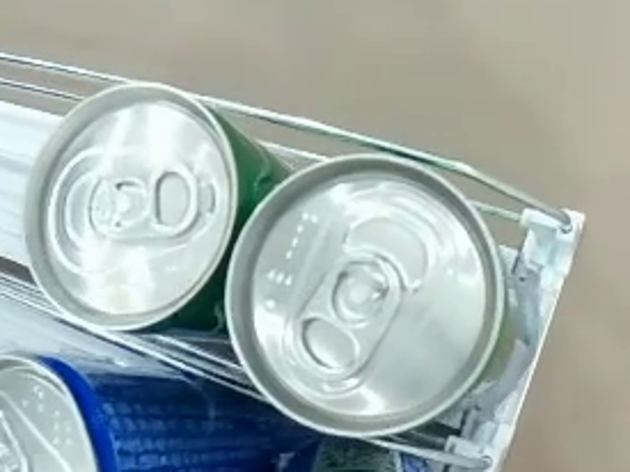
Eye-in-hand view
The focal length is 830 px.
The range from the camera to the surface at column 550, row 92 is 29 centimetres.
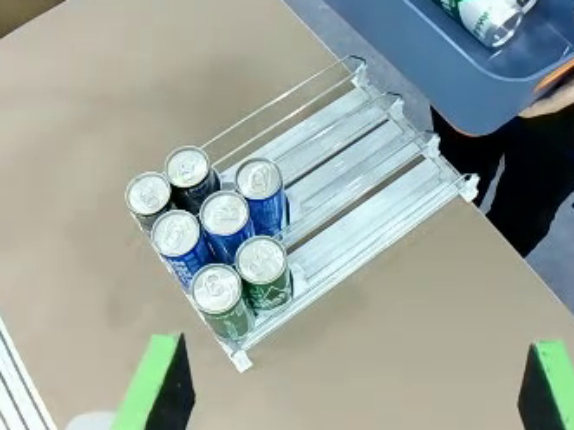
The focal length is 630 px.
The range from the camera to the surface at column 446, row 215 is 78 centimetres.
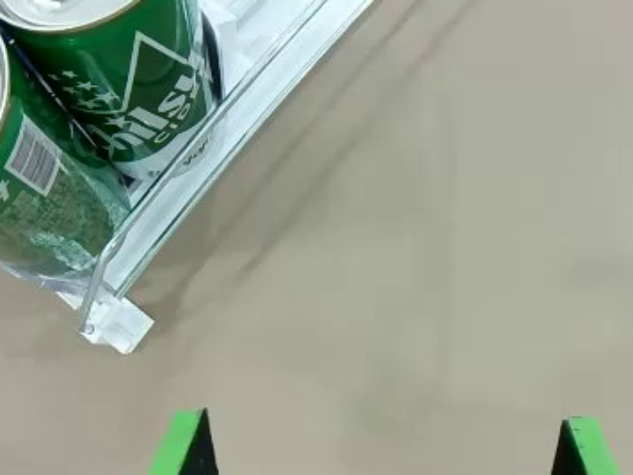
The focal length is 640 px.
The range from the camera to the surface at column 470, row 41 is 29 centimetres.
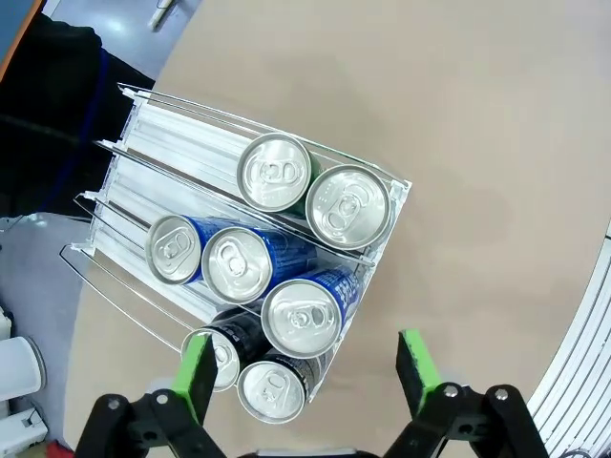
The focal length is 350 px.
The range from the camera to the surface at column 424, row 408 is 9 centimetres.
